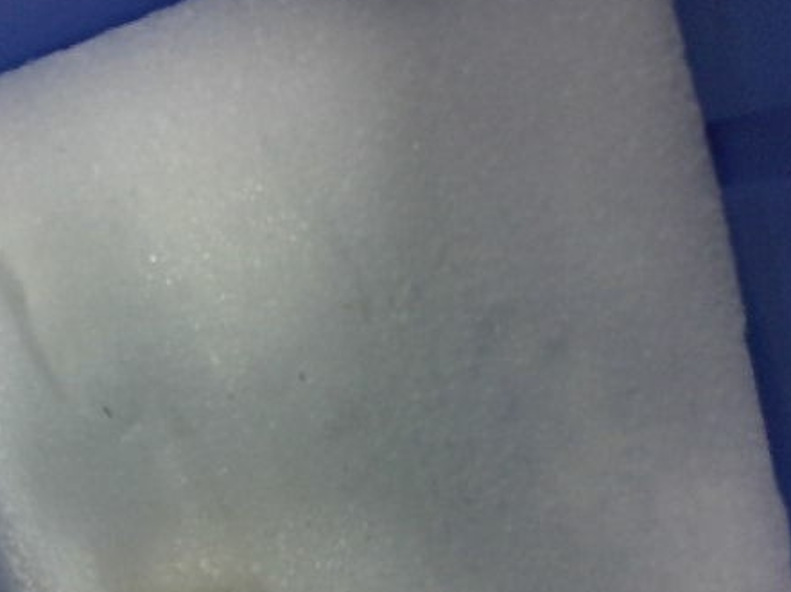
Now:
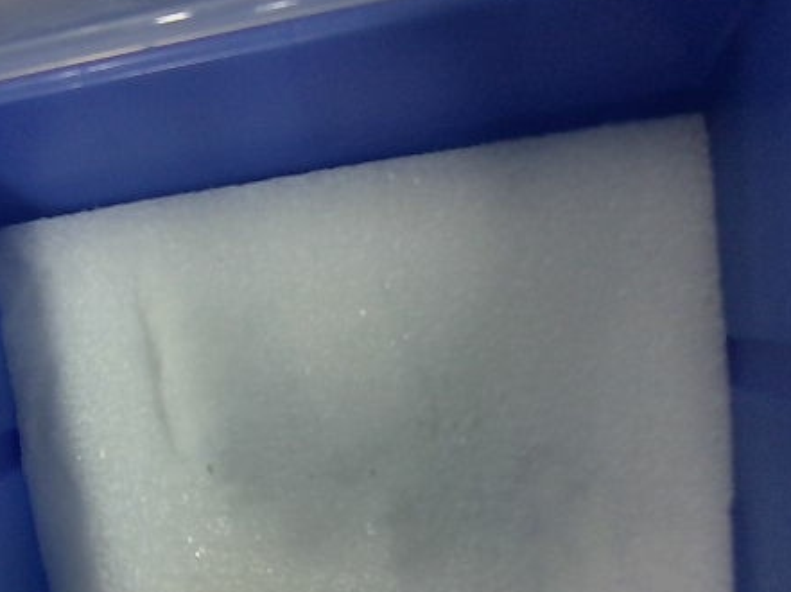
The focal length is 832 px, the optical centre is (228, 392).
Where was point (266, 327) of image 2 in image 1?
[137, 224]
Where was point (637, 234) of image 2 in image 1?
[573, 8]
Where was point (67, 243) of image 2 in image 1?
out of view
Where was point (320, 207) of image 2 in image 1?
[171, 58]
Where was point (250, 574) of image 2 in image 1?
[182, 528]
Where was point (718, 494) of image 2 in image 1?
[728, 320]
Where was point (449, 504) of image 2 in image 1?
[401, 398]
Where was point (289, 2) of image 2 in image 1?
out of view
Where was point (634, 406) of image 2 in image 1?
[606, 231]
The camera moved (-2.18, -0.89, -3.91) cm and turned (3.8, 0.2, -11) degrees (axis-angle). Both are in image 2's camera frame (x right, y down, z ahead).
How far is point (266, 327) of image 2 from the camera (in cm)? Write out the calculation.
Match in image 1: (137, 224)
Lens distortion: small
Corrected for the turn = (137, 224) rotated by (-3.8, -0.2, 11) degrees = (163, 266)
Shift in x = 163 - 266 = -103 px
Pixels from centre = 163 - 228 = -65 px
Depth = (focal length * move right - pixels from centre * move ahead) / shift = (832 * (-2.18) - (-65) * (-3.91)) / (-103) = (-1813.76 - 254.15) / (-103) = -2067.91 / (-103) = 20.1 cm
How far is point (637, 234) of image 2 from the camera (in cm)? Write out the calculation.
Match in image 1: (573, 8)
Lens distortion: small
Corrected for the turn = (573, 8) rotated by (-3.8, -0.2, 11) degrees = (621, 143)
Shift in y = 143 - 234 = -91 px
Pixels from centre = 143 - 392 = -249 px
Depth = (focal length * move down - pixels from centre * move ahead) / shift = (832 * (-0.89) - (-249) * (-3.91)) / (-91) = (-740.48 - 973.59) / (-91) = -1714.07 / (-91) = 18.8 cm
